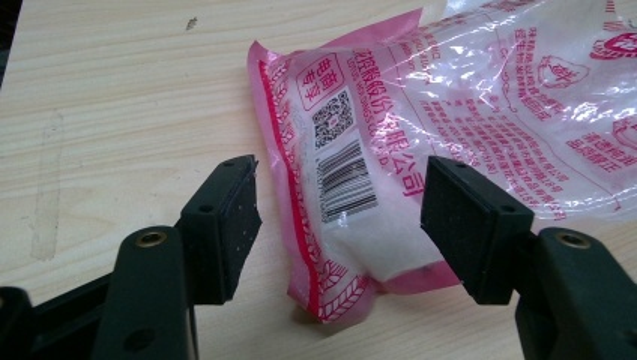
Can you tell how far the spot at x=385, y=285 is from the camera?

I'd estimate 0.119 metres.

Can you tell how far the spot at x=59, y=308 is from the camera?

I'd estimate 0.063 metres.

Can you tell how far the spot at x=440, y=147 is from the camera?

I'd estimate 0.119 metres.

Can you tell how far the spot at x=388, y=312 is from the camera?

I'd estimate 0.133 metres.

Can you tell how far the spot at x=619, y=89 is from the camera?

I'd estimate 0.125 metres.

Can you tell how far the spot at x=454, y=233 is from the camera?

I'd estimate 0.085 metres.

